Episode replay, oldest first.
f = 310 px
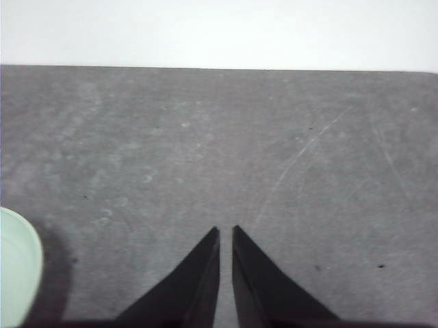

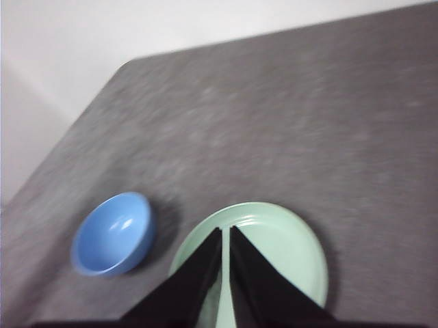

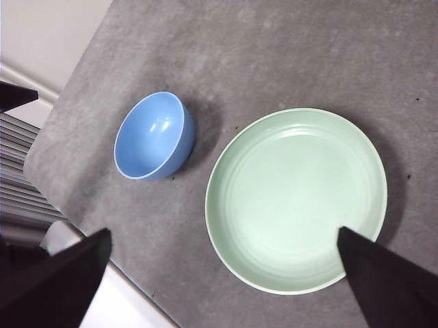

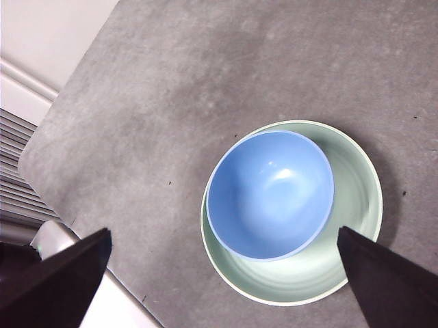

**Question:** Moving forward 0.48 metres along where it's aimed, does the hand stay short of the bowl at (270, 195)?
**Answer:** Nope.

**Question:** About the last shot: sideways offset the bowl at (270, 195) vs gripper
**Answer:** My estimate is 0.054 metres to the right.

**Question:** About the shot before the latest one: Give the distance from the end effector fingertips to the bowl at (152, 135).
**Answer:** Roughly 0.403 metres.

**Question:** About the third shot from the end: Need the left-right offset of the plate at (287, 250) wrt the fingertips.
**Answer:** Should be 0.080 metres to the right.

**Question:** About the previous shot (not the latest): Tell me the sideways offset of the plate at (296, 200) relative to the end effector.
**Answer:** 0.078 metres to the right, roughly.

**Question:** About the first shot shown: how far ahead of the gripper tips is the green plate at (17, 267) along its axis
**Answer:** That'd be 0.092 metres.

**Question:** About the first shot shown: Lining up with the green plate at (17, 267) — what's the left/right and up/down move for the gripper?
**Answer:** Just 0.163 metres to the left and 0.092 metres down.

